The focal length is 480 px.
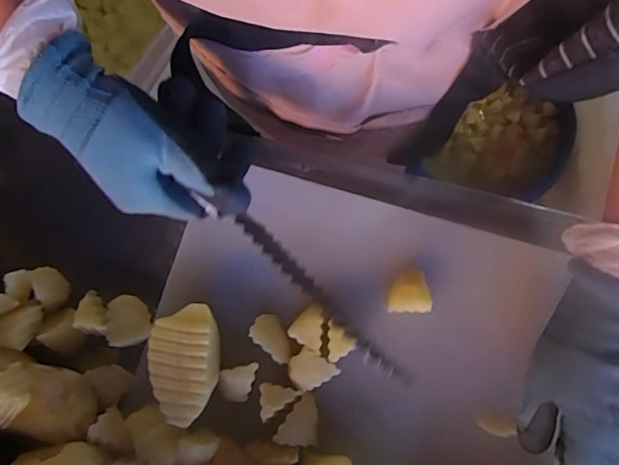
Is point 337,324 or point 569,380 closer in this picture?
point 569,380

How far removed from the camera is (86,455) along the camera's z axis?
0.31 meters

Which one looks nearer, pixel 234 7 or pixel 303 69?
pixel 234 7

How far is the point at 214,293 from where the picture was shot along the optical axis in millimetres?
366

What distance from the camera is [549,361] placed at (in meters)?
0.29

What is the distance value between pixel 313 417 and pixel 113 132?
229mm

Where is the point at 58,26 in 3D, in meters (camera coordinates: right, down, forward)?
(-0.133, -0.109, 0.256)

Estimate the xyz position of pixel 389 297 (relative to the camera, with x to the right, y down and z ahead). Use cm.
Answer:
(6.0, 4.8, 36.0)

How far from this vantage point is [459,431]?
0.35m

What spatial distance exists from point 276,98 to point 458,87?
137 millimetres

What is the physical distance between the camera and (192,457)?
316 millimetres

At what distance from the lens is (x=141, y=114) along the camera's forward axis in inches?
10.00

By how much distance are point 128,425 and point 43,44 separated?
0.25 m

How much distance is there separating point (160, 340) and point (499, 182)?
0.72 m

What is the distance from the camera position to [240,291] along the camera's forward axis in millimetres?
366

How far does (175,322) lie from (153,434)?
7.4 cm

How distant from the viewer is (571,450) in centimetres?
26.6

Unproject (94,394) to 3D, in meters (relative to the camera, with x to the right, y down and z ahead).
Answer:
(-0.153, 0.115, 0.344)

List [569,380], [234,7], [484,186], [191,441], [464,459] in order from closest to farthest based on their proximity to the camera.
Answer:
[234,7] → [569,380] → [191,441] → [464,459] → [484,186]

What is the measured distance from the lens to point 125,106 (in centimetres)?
25.4

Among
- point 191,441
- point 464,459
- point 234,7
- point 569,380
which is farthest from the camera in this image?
point 464,459

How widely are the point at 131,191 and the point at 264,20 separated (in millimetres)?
126
